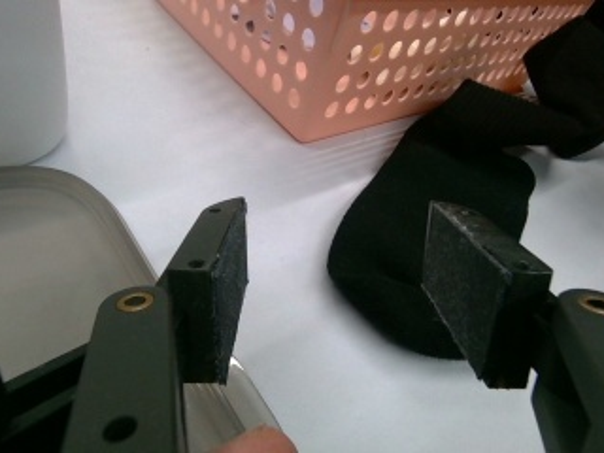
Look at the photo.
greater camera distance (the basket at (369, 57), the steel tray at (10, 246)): basket
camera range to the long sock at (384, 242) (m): 0.18
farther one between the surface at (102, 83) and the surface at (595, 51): surface at (595, 51)
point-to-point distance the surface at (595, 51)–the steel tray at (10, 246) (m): 0.38
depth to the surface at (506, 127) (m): 0.24
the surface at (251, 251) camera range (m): 0.17
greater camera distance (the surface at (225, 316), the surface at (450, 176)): surface at (450, 176)
